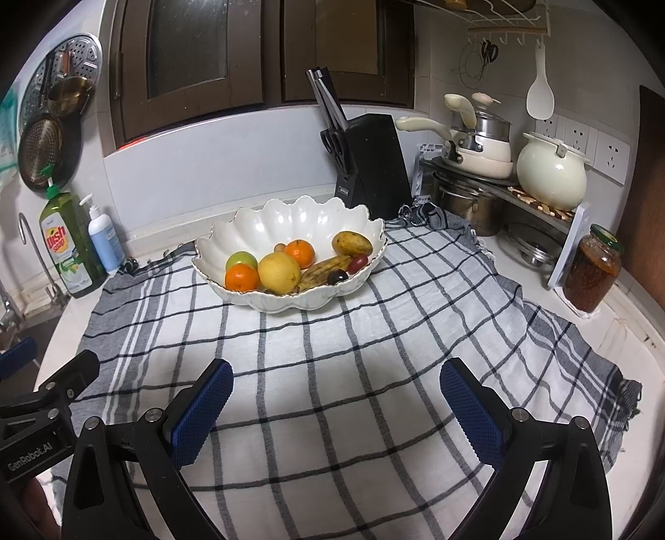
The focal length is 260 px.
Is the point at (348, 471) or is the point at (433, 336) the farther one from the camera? point at (433, 336)
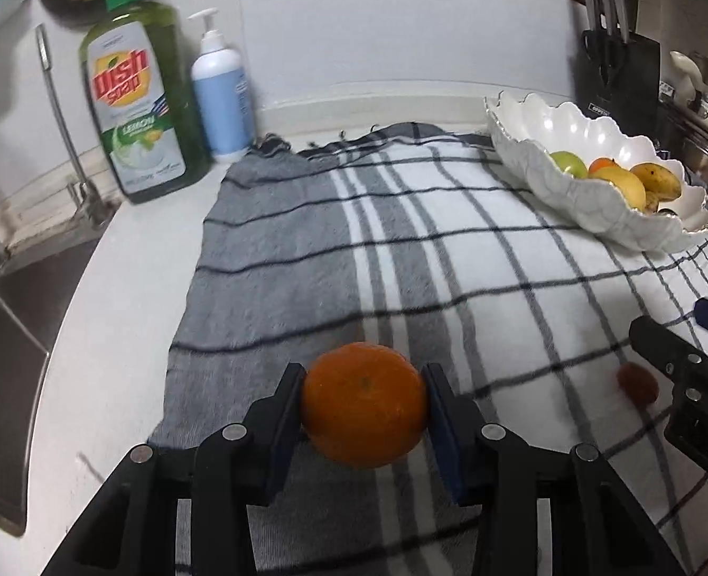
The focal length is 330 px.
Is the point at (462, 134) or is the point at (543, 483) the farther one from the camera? point at (462, 134)
